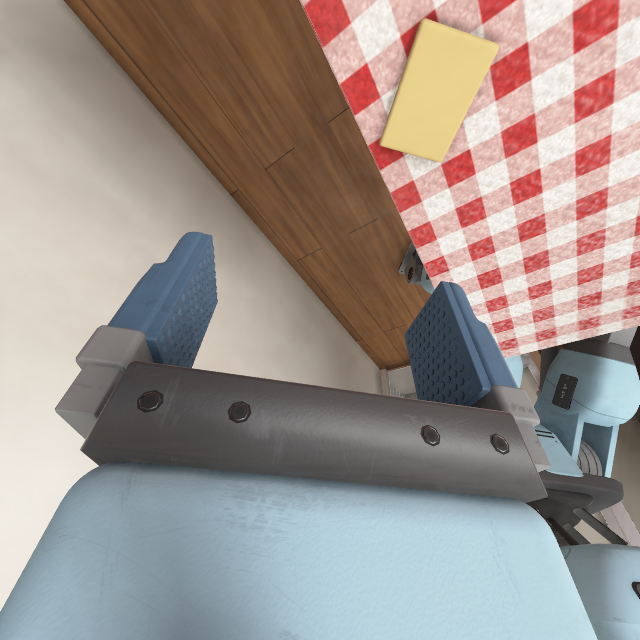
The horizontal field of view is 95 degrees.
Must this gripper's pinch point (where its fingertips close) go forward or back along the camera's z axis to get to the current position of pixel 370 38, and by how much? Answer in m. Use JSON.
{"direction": "forward", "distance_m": 0.077}

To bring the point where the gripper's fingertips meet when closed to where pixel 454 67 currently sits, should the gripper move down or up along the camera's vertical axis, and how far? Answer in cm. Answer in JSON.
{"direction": "up", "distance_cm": 17.2}

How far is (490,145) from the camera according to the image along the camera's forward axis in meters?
0.252

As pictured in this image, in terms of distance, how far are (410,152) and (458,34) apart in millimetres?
76

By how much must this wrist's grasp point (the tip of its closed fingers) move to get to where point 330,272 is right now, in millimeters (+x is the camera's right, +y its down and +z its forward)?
(47, -204, 1187)

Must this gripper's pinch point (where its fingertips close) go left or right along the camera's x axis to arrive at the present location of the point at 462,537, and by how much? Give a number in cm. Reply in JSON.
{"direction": "right", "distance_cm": 2.5}

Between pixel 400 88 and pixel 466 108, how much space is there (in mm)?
56

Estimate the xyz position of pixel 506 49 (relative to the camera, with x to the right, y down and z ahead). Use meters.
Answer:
(0.134, -0.194, 0.207)

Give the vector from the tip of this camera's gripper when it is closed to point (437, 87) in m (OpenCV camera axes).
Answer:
(0.088, -0.165, 0.090)

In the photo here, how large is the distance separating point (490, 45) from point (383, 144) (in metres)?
0.090

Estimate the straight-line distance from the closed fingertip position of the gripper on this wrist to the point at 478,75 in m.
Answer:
0.221

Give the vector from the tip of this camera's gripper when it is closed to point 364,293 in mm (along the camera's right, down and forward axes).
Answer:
(214, -116, 1268)

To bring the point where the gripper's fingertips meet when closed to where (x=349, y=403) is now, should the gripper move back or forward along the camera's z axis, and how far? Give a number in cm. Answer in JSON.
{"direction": "back", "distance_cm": 6.3}

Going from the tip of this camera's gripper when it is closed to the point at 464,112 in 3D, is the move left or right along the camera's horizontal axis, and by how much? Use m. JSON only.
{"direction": "right", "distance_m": 0.114}

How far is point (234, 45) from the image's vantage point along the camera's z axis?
0.775m

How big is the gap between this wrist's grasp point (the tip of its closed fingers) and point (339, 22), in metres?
0.209

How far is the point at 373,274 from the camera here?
4.301 ft

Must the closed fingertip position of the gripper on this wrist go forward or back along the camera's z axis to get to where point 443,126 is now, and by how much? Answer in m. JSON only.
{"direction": "forward", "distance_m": 0.108}

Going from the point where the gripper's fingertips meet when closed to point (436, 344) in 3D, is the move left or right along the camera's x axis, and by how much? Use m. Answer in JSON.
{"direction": "right", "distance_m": 0.046}

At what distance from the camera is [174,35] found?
76.8cm
